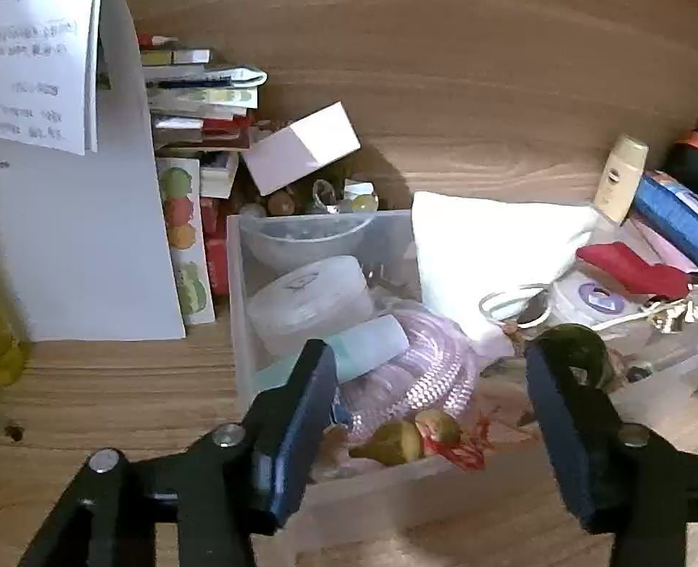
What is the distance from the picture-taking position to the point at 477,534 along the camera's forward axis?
0.591ft

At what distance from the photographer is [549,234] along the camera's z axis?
21.1 centimetres

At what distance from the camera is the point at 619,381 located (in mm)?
160

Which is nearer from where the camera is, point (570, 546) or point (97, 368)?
point (570, 546)

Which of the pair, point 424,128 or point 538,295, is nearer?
point 538,295

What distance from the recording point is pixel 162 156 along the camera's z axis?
22.2 centimetres

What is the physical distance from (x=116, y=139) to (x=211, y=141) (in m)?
0.056

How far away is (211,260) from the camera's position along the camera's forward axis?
26.4 cm

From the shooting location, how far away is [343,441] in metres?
0.156

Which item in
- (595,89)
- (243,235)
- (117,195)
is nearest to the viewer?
(117,195)

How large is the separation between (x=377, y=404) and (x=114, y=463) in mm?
105

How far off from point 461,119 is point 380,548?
32.5 cm

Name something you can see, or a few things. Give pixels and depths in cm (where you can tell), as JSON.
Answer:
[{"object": "red pouch", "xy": [631, 268], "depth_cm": 19.3}, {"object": "pink coil", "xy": [426, 370], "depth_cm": 16.8}, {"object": "clear plastic bin", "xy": [359, 482]}, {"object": "round white tub", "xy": [310, 297], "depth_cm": 21.0}, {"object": "white box", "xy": [302, 144], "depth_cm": 26.8}, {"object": "curled paper sheet", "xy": [70, 174], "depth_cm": 19.3}]

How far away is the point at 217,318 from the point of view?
0.938 ft

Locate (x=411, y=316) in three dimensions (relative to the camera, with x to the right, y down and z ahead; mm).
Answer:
(29, 15, 207)

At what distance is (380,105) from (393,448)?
10.76 inches

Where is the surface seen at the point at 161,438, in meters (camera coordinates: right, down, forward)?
(-0.102, 0.083, 0.213)

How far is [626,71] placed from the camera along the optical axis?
0.341 m
